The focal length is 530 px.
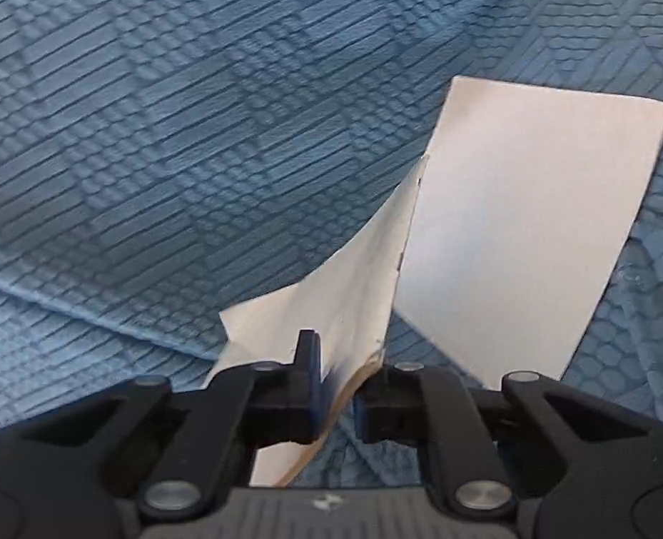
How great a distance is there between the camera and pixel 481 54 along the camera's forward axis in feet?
1.164

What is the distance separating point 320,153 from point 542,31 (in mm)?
172

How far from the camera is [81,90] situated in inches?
11.26

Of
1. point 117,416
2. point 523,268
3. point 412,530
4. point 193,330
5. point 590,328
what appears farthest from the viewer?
point 193,330

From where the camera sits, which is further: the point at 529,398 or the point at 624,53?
the point at 624,53

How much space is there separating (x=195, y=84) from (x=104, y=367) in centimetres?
21.1

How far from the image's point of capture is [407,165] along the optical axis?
0.370m

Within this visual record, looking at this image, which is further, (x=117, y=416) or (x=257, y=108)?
(x=257, y=108)

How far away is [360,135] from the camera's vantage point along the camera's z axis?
0.352 metres

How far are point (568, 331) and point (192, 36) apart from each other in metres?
0.273

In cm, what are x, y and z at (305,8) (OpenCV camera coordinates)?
(-1.7, -17.0, 31.8)

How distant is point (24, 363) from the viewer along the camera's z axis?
0.348m

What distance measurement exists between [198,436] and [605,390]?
0.199 m

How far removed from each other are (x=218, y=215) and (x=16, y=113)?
146 mm

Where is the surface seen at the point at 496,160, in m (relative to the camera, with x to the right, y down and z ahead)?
(0.102, -0.067, 0.314)

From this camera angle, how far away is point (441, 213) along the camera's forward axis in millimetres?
347

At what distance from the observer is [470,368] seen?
0.287 meters

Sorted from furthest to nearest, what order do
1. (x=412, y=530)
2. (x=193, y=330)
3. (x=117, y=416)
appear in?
1. (x=193, y=330)
2. (x=117, y=416)
3. (x=412, y=530)

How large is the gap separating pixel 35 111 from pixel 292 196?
17.6cm

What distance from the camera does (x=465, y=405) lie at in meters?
0.081

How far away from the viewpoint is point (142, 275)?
0.321m

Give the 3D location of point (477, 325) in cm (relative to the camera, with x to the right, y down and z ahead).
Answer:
(8.2, 3.2, 29.1)

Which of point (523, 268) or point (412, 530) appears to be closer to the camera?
point (412, 530)
